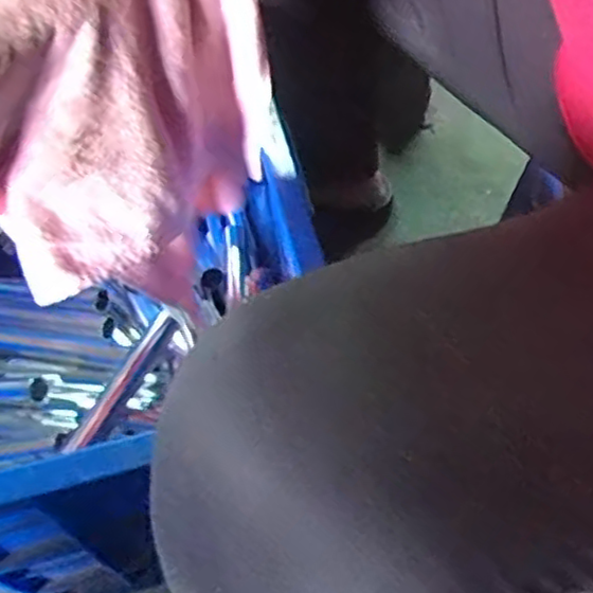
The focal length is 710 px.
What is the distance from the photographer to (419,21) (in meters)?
0.47

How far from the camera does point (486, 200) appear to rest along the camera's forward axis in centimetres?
86.7

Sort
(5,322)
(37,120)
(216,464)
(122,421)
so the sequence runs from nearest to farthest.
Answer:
(216,464), (37,120), (122,421), (5,322)

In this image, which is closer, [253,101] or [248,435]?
[248,435]

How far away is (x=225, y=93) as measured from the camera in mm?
461

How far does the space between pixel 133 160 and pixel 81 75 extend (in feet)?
0.19

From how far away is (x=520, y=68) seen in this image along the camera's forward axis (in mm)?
434

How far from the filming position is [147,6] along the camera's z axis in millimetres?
373

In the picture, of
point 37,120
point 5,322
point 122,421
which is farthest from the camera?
point 5,322

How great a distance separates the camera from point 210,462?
23.8 centimetres

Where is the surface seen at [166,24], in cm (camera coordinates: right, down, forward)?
(-6.4, -13.8, 37.5)

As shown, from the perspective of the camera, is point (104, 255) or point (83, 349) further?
point (83, 349)

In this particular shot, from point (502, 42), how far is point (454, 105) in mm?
523

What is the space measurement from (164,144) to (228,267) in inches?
8.68

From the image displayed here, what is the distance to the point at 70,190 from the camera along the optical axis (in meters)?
0.41

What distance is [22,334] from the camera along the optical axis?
630mm

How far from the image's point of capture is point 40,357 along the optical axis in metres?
0.61

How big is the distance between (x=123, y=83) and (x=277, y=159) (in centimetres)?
11.7

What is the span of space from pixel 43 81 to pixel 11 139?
0.04 m

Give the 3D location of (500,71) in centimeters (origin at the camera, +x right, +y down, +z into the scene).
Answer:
(13.1, -14.4, 44.6)

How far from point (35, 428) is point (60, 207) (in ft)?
0.81

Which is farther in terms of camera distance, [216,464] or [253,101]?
[253,101]

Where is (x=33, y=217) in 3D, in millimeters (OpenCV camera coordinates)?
(-142, -43, 414)
